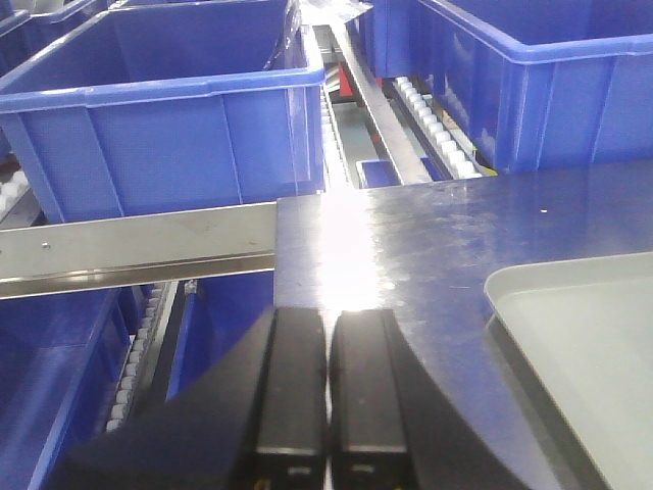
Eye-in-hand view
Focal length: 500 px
I wonder if the tray at x=582, y=357 is further away from the camera than pixel x=369, y=444. Yep.
I wonder if pixel x=44, y=38 is further away from the camera than pixel x=458, y=62. Yep.
I wonder if pixel x=441, y=275 is further away from the camera than pixel x=43, y=128. Nope.
I wonder if pixel x=572, y=438 is further away from the camera than pixel x=214, y=243. Nope.
How distant is pixel x=572, y=438 from the tray at x=582, y=357? Approximately 5.9 centimetres.
What's the as-the-crow-flies distance from pixel x=458, y=62 to pixel x=43, y=128? About 51.7 centimetres.
